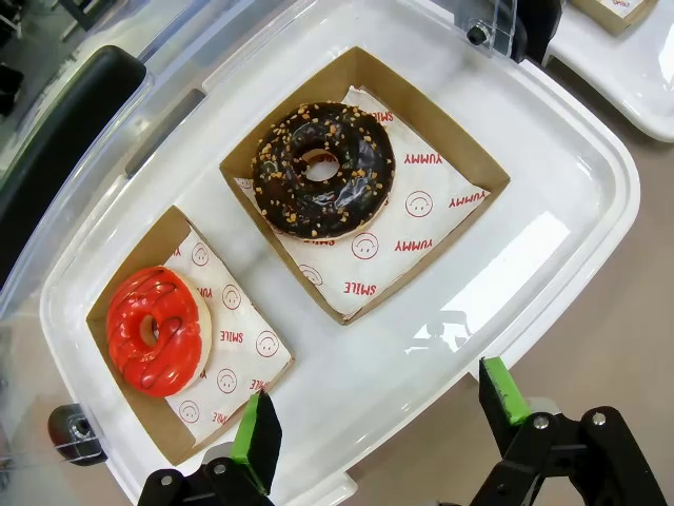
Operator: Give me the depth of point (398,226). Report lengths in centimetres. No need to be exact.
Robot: 24 centimeters
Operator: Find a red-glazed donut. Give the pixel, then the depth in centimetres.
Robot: (156,330), 26 centimeters
